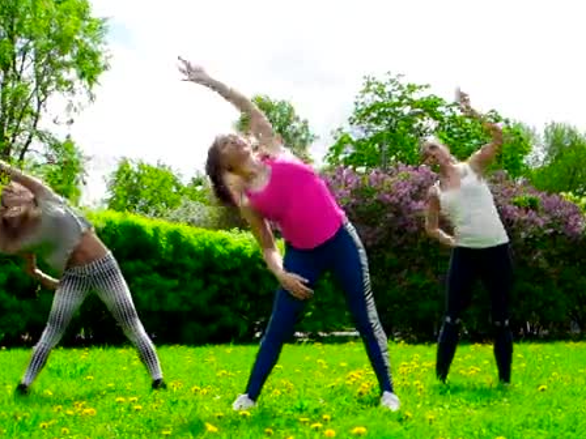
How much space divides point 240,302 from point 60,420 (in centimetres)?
1453

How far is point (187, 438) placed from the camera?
5.72 metres

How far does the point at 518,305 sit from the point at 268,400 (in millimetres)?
15926

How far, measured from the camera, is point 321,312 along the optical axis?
73.3ft

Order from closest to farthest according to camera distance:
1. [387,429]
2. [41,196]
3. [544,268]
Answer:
[387,429] → [41,196] → [544,268]

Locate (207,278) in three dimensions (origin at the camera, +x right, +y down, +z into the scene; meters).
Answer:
(-1.77, 1.23, 20.50)

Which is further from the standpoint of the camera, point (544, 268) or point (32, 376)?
point (544, 268)

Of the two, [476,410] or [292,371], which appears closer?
[476,410]

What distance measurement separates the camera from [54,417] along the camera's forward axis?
674 centimetres

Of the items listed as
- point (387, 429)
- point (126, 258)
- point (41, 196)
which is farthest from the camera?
point (126, 258)

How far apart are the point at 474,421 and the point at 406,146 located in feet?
152

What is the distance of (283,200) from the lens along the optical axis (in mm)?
6539

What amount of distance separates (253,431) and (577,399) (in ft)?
9.81

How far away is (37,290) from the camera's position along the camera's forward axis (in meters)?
16.8

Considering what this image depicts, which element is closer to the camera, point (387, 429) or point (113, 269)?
point (387, 429)

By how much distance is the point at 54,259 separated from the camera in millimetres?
8077

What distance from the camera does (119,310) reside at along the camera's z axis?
825 cm

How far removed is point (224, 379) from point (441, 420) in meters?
4.39

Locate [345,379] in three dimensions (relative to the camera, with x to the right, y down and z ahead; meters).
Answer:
(0.52, 1.56, 9.68)

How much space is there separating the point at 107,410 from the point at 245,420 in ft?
4.32

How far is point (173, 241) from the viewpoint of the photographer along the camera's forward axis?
1956cm

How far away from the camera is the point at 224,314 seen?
20644mm

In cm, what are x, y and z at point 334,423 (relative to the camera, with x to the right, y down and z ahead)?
(25, 124, 601)
